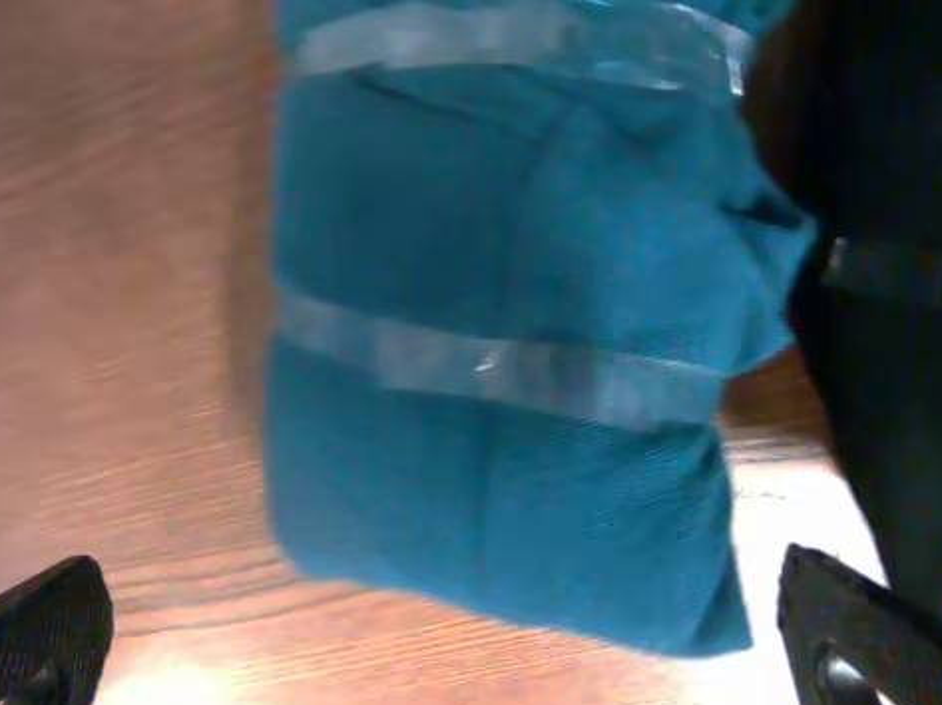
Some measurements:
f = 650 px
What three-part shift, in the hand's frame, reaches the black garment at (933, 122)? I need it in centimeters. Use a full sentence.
I can touch the black garment at (933, 122) with my fingertips by moving 10.5 cm to the right, 6.0 cm up and 6.7 cm forward.
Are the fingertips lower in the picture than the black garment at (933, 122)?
Yes.
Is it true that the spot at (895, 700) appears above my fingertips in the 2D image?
No.
